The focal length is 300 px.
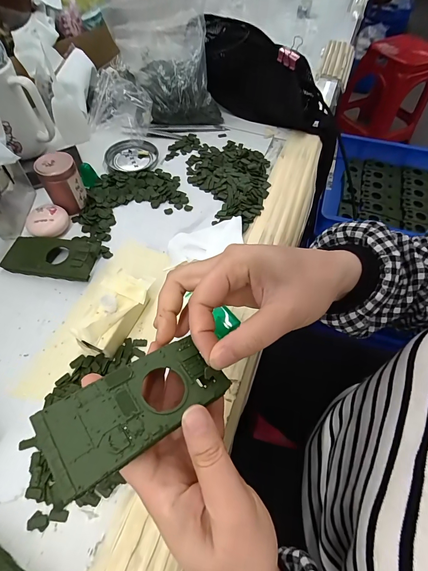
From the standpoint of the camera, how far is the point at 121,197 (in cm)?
41.2

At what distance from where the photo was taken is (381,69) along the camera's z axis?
1.599 metres

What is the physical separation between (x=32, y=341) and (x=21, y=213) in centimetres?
19.7

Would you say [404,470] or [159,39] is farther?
[159,39]

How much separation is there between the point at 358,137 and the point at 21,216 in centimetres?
90.7

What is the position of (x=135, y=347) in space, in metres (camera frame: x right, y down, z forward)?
(-0.079, 0.063, 0.301)

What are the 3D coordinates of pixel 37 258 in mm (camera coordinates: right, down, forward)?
(-201, -30, 339)

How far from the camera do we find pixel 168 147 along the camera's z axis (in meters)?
0.480

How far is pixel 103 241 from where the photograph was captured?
1.226 feet

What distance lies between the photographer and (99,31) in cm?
54.2

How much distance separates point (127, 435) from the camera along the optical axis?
6.16 inches

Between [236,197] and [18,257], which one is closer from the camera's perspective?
[18,257]

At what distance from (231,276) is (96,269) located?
0.220 metres

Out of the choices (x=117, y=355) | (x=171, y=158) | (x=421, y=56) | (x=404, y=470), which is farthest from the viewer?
(x=421, y=56)

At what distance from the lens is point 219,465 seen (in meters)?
0.162

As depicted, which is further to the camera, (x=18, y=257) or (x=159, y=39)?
(x=159, y=39)

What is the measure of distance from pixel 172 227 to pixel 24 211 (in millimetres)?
207

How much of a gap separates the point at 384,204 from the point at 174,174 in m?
0.621

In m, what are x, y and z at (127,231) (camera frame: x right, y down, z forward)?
(-0.113, -0.071, 0.387)

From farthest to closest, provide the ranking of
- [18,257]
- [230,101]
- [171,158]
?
1. [230,101]
2. [171,158]
3. [18,257]

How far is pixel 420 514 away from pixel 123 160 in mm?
513

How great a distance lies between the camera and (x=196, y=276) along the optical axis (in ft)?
0.695

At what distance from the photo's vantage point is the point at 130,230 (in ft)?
1.276
